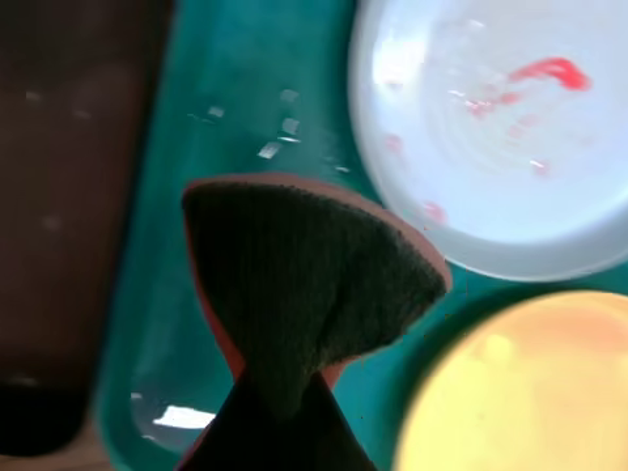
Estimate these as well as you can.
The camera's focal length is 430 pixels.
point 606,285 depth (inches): 9
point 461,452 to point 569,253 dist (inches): 5
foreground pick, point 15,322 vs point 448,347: point 15,322
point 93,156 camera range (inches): 7
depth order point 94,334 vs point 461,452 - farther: point 461,452
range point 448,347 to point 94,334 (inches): 7
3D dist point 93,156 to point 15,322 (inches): 4
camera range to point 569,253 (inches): 9
